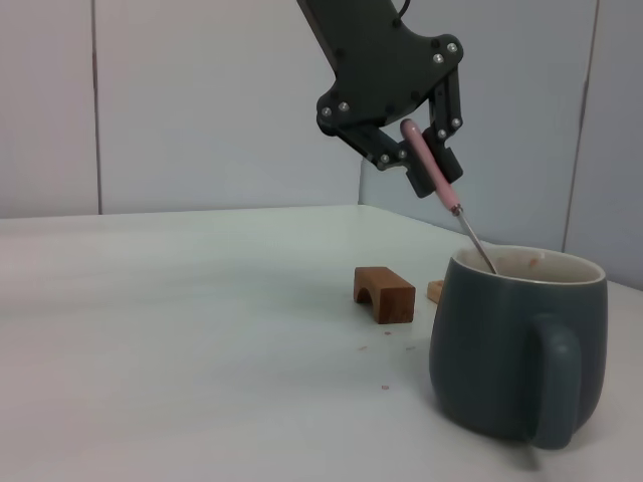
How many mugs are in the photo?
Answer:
There is one mug.
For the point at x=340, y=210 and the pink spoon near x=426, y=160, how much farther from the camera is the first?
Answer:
about 599 mm
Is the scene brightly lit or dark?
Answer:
Brightly lit
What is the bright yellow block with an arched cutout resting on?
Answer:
The block with the arched cutout is brown, not bright yellow, and it rests on a white surface.
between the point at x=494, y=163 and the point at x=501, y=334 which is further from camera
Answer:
the point at x=494, y=163
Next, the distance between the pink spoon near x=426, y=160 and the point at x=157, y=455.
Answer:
about 211 mm
